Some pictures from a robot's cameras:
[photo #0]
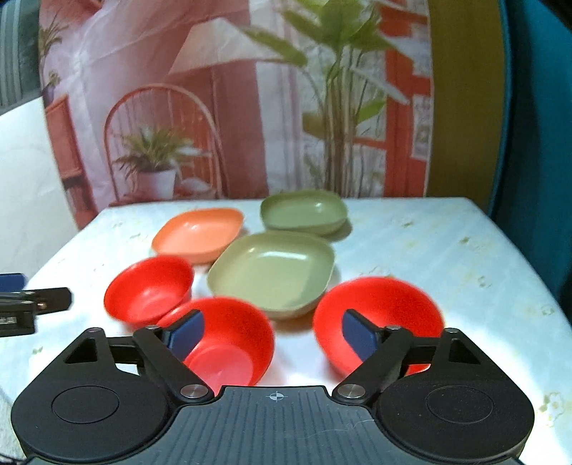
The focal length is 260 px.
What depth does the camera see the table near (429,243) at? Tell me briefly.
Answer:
Its depth is about 38.0 centimeters.
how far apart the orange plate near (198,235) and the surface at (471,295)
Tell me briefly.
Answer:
It comes to 44.5 centimeters.
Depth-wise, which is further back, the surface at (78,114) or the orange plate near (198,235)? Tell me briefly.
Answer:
The farther one is the surface at (78,114).
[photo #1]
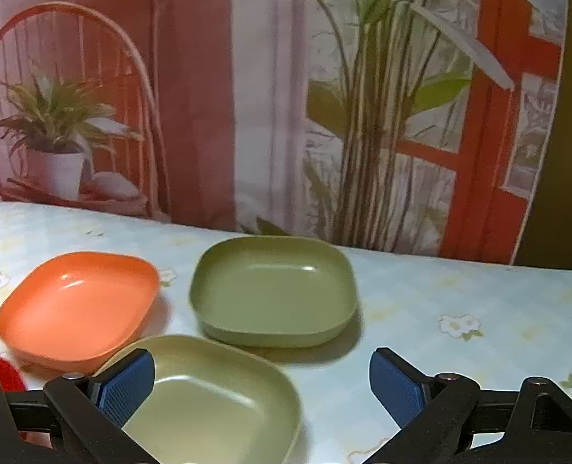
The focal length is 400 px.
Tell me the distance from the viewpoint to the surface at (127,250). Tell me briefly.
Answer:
Somewhere near 45.2 centimeters.
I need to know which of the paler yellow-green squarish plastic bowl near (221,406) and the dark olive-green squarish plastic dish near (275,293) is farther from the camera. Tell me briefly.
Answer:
The dark olive-green squarish plastic dish is further.
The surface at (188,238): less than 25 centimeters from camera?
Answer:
no
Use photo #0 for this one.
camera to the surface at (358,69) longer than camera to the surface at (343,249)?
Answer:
yes
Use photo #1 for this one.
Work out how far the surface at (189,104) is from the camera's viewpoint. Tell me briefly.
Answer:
Around 51.9 centimeters.
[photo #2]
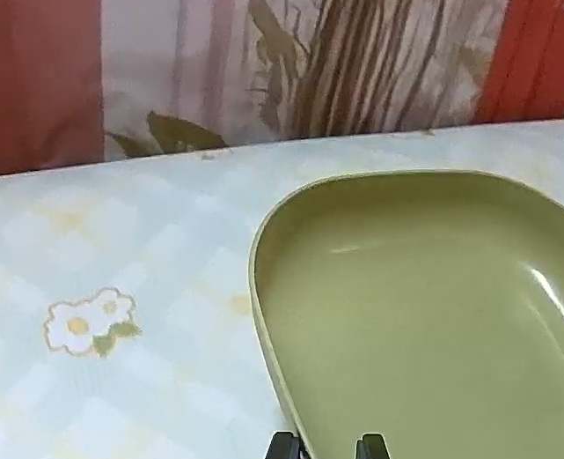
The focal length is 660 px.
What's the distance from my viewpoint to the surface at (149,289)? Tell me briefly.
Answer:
The depth is 30.1 centimeters.
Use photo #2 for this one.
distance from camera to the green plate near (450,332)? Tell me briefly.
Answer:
Looks like 20.9 centimeters.
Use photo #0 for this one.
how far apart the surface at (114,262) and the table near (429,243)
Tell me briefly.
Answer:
Approximately 54.1 centimeters.
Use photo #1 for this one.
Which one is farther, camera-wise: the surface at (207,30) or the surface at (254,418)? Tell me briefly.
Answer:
The surface at (207,30) is farther.
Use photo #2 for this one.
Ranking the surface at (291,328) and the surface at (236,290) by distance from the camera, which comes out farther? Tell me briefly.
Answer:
the surface at (236,290)
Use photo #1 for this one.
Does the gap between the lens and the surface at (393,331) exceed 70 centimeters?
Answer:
no
